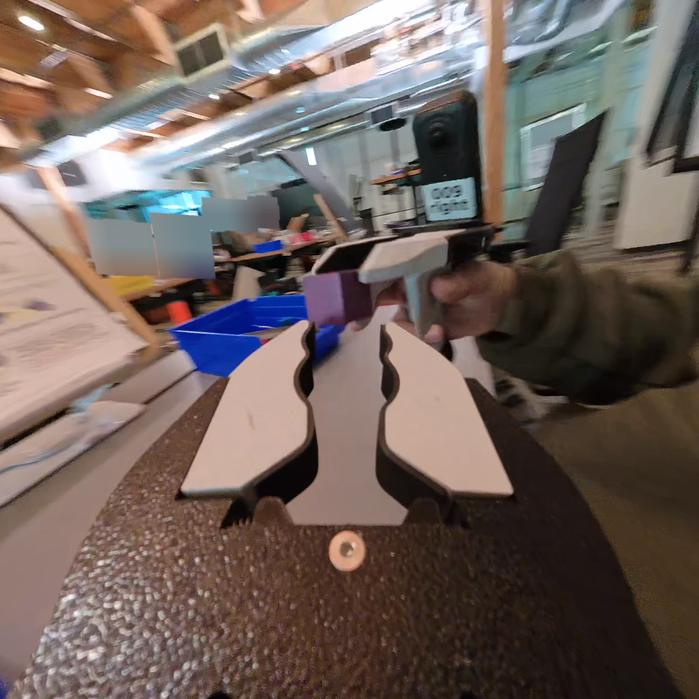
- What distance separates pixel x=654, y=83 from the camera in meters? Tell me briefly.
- 2.6 m, roughly.
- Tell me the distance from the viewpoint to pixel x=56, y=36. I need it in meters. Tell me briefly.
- About 3.3 m.
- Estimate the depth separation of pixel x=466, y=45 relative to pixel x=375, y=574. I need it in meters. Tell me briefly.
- 3.8 m more distance.
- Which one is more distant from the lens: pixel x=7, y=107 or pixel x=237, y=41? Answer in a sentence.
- It's pixel x=7, y=107.
